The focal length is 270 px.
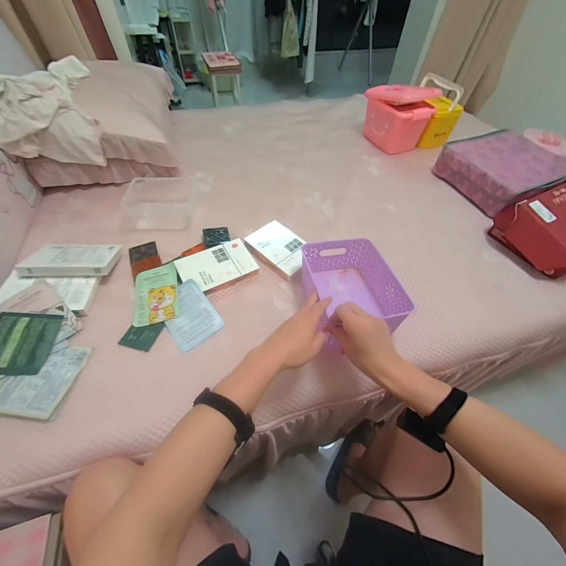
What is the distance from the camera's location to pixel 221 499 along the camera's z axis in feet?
3.71

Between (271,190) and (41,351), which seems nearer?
(41,351)

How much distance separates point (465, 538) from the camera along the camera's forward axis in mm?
424

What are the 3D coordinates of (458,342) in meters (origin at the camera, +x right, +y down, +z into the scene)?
(0.409, 0.139, 0.623)

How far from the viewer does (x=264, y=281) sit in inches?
28.04

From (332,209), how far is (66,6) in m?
1.39

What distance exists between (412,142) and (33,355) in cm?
141.5

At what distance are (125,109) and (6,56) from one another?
18.22 inches

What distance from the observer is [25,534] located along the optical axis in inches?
16.24

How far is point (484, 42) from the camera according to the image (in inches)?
62.50

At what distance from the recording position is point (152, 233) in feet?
2.67

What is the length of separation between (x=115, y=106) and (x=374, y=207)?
945 mm

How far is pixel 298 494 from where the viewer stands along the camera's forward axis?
1.11 m

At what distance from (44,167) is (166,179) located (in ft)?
1.25

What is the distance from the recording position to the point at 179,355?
0.57m

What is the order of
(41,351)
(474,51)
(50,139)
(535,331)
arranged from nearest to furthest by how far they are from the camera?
(41,351), (535,331), (50,139), (474,51)

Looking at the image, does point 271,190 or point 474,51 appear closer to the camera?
point 271,190

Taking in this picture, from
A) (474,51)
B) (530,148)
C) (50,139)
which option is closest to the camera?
(50,139)

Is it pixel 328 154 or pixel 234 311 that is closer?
pixel 234 311

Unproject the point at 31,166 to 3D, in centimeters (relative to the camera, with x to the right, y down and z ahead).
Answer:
(-79.2, -36.8, 84.1)

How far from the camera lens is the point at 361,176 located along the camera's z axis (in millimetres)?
1054

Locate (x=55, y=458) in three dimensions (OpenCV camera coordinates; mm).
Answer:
(-390, 300, 457)

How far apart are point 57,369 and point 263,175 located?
843mm
